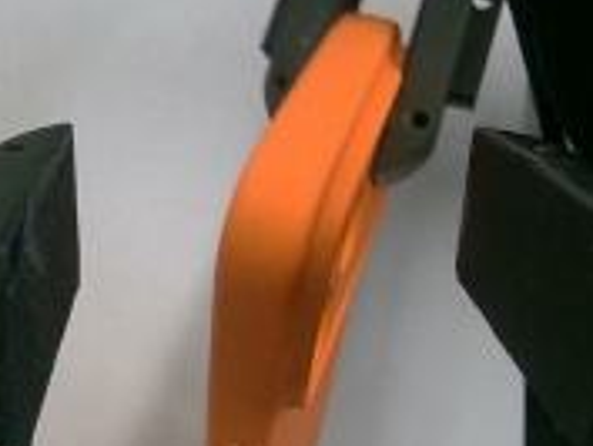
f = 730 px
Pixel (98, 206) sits 0.282 m from the camera.
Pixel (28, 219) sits 0.079 m from the camera.
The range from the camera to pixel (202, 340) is 0.270 m.
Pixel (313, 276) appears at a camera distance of 0.097 m.
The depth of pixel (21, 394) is 0.079 m.
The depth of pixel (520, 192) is 0.097 m.
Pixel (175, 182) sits 0.304 m from the camera.
